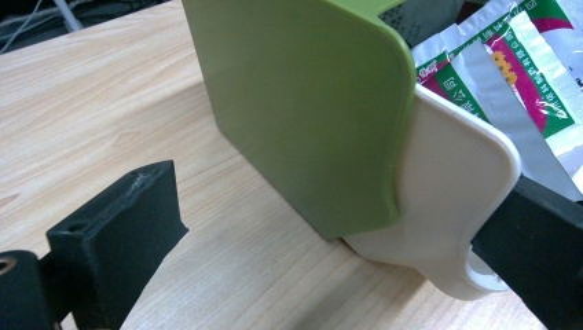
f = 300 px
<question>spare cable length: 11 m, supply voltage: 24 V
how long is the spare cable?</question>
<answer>The spare cable is 11 m long.</answer>
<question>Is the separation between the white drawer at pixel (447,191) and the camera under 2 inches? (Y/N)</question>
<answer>N</answer>
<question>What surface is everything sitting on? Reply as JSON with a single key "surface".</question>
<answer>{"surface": "light wood-grain tabletop"}</answer>
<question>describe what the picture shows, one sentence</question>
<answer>A dark gripper is positioned around a green and off-white plastic container on a light wood-grain surface, with shiny printed packets at the upper right.</answer>
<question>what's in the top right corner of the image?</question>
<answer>shiny printed packets</answer>
